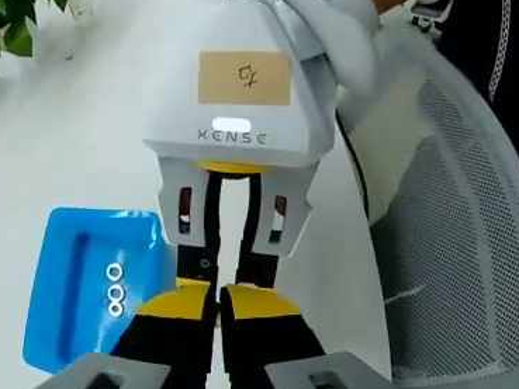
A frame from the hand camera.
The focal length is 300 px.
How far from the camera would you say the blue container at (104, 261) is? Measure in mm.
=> 288 mm
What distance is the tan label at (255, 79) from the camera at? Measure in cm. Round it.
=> 8 cm
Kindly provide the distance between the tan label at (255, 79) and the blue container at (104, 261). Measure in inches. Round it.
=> 11 in
